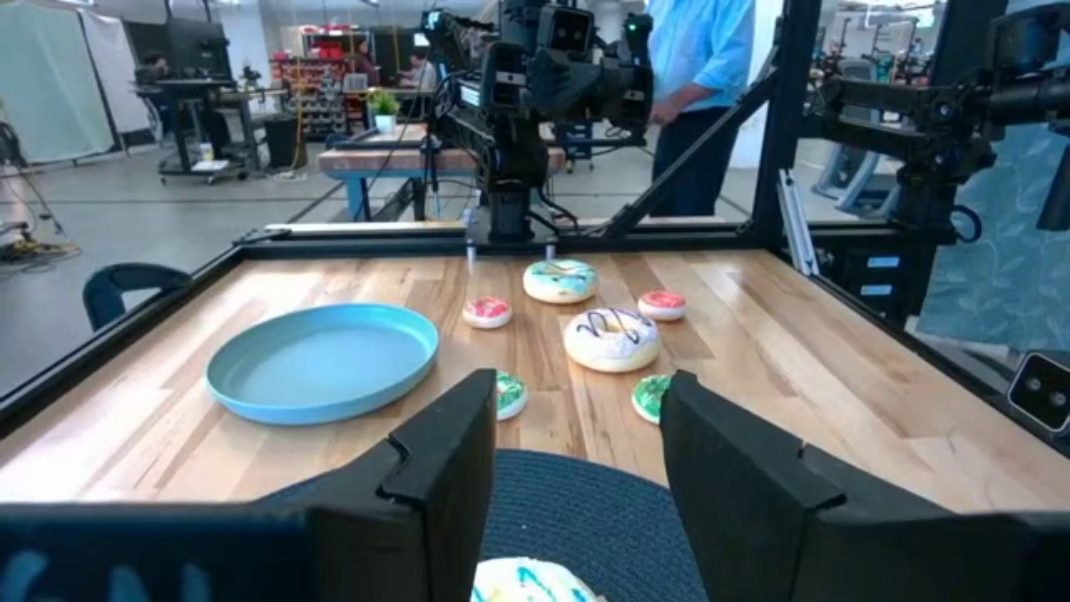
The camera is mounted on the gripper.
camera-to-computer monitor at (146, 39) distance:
427.9 cm.
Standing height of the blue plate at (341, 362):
2.3 cm.
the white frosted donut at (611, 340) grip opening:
8.0 cm.
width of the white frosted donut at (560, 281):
8.1 cm.
